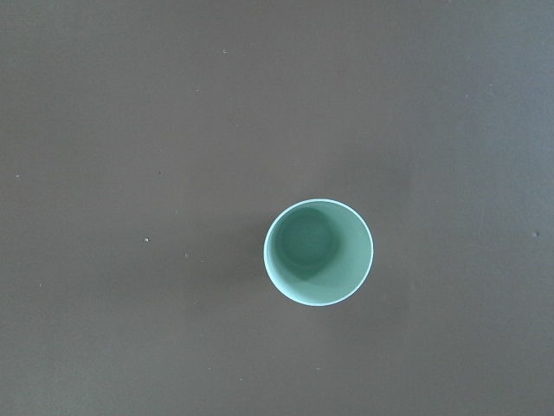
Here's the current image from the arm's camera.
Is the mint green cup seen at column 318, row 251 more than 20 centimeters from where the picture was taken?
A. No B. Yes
B.

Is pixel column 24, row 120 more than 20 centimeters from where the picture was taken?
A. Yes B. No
A.

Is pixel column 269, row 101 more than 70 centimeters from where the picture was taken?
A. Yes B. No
B.

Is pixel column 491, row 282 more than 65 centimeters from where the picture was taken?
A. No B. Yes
A.

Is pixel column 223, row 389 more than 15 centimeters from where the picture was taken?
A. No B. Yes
B.

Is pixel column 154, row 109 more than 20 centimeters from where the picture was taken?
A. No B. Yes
B.

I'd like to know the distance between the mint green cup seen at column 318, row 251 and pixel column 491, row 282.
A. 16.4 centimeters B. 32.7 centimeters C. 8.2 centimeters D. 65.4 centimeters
A.

